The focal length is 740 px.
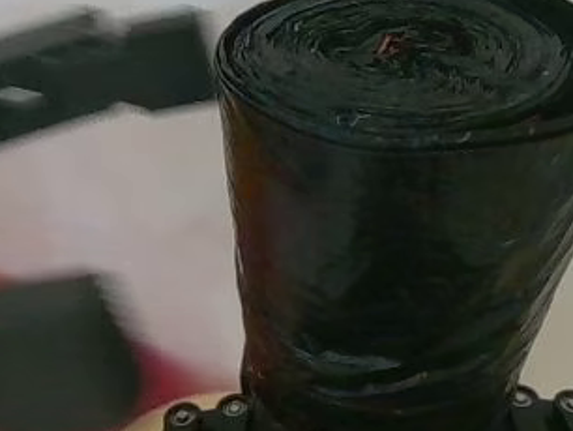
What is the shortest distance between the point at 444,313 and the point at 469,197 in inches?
0.84

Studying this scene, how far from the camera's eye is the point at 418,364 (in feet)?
0.34

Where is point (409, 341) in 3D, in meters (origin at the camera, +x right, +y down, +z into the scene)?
(0.017, 0.017, 0.100)

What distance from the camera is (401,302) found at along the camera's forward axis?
0.09 meters

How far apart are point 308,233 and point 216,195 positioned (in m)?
0.21

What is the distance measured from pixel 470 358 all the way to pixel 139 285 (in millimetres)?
283

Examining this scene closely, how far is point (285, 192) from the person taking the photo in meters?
0.09

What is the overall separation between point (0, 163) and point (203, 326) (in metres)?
0.13

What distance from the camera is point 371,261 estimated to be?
89mm

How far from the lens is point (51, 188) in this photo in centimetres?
36.6

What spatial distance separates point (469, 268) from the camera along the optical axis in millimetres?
90

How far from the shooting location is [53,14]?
294 millimetres

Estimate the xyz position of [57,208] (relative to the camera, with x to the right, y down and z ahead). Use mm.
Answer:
(-113, -4, 373)

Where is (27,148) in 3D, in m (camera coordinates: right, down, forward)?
(-0.123, -0.032, 0.359)

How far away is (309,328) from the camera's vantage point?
104mm

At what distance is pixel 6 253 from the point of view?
428mm
